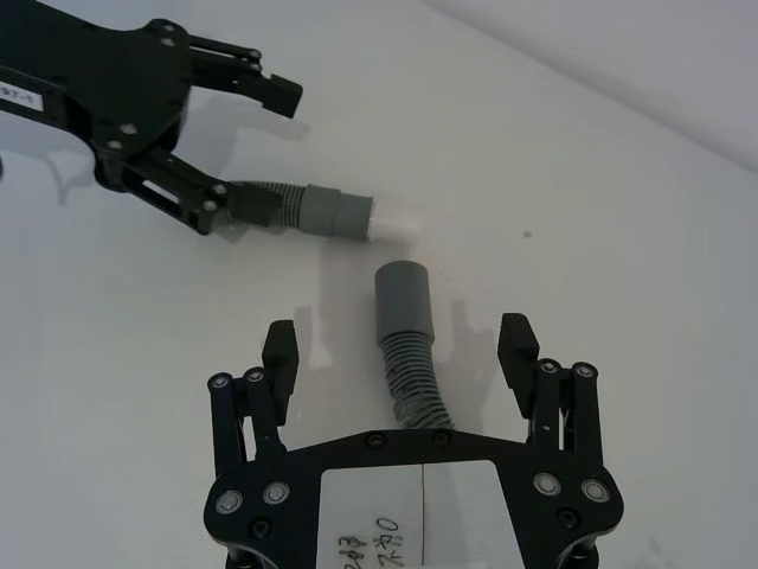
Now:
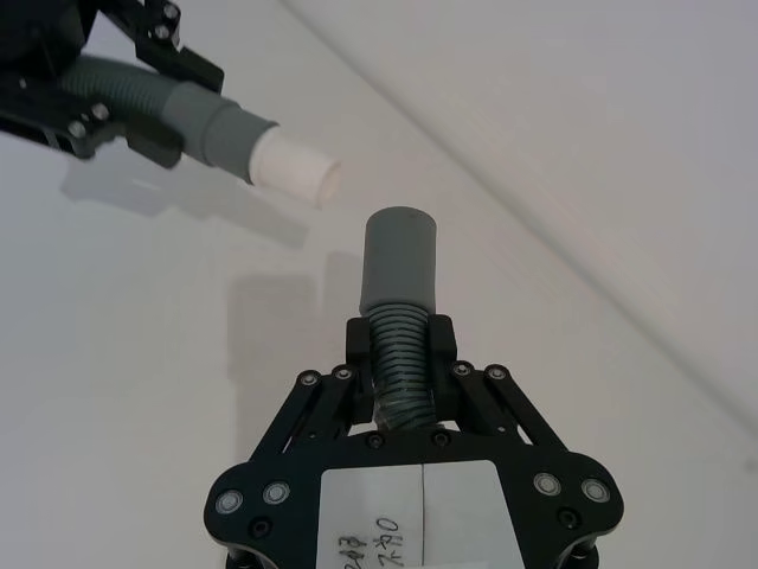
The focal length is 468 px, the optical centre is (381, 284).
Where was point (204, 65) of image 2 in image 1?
moved
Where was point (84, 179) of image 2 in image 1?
hidden
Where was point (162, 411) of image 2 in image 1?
hidden
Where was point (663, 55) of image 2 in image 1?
out of view
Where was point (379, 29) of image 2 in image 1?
out of view
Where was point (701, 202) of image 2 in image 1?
out of view
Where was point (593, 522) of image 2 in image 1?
on the gripper
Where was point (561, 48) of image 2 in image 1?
out of view
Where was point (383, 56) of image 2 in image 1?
out of view
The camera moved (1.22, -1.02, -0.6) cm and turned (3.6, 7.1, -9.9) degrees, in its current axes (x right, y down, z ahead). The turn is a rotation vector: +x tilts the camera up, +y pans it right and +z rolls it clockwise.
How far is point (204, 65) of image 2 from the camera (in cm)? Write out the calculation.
In image 1: it moved, so can't triangulate
Depth by eye ≈ 17.3 cm
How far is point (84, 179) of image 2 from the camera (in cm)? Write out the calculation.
In image 1: hidden, so can't triangulate
Depth by eye ≈ 24.8 cm
